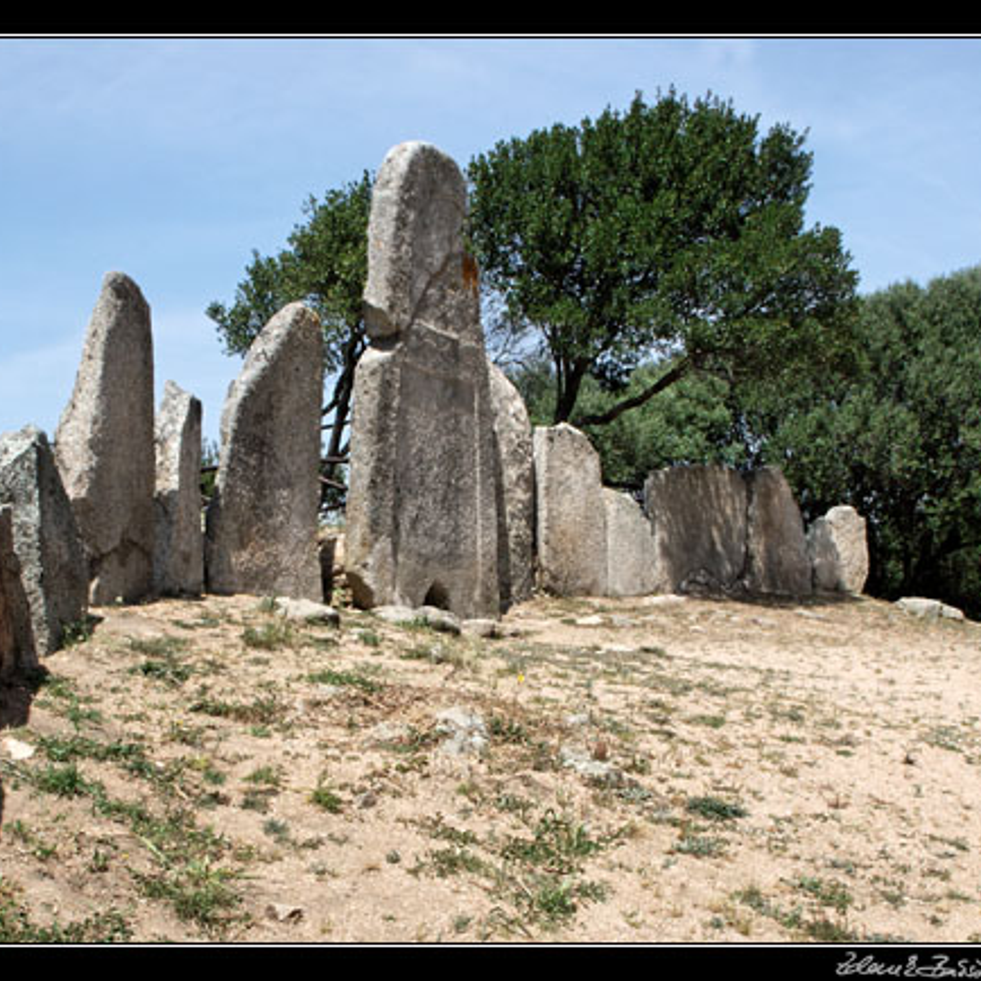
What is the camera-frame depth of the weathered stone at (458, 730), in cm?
646.1
